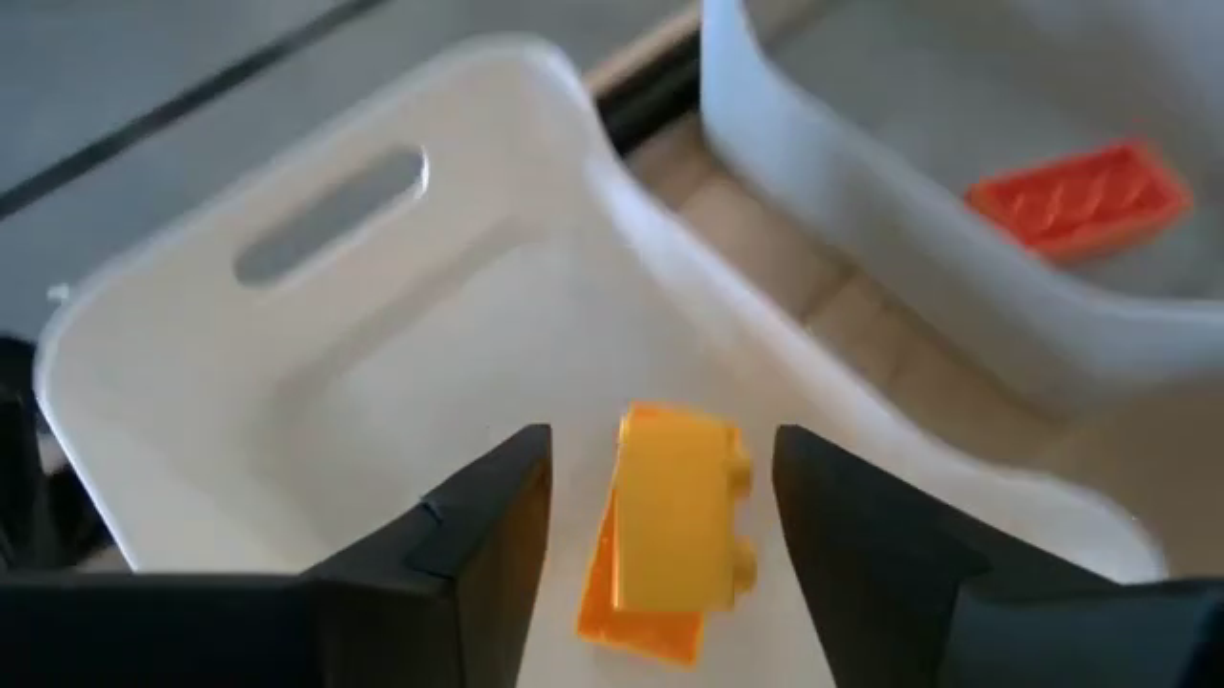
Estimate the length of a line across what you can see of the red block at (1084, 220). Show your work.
Physical span ≈ 3.5 cm
Edge pixels: (1067, 157), (1094, 255)
Apparent span = √((1094 − 1067)² + (255 − 157)²) = 102 px
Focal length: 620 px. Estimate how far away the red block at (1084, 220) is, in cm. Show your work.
Distance = focal length × physical span / apparent span = 620 × 3.5 / 102 = 21.3 cm
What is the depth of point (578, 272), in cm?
22.3
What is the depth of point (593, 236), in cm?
21.3
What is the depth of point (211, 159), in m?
1.468
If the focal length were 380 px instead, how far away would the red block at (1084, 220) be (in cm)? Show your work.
Distance = focal length × physical span / apparent span = 380 × 3.5 / 102 = 13.0 cm
